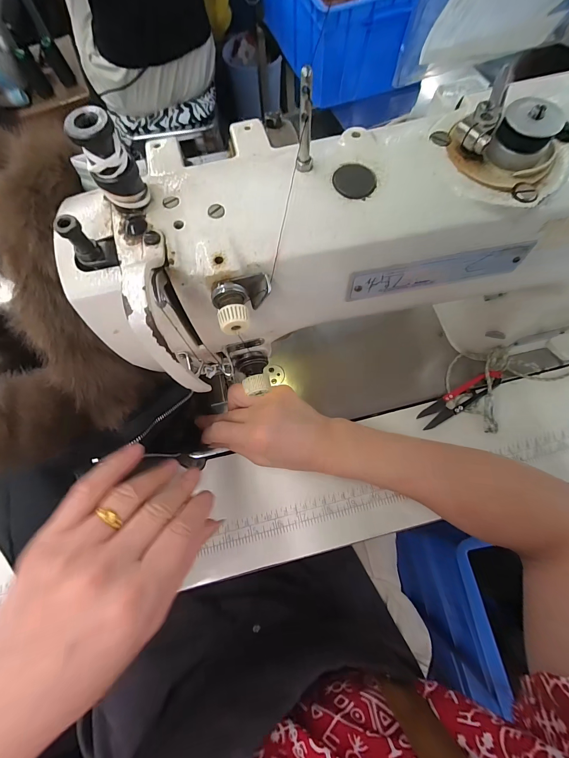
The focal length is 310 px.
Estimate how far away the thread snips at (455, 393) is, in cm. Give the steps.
Edges: (418, 419), (499, 371)
Actual size ≈ 10.4 cm
Size in the image = √((499 − 418)² + (419 − 371)²) = 94 px
Distance = focal length × actual size ÷ size in the image = 310 × 10.4 ÷ 94 = 34.3 cm
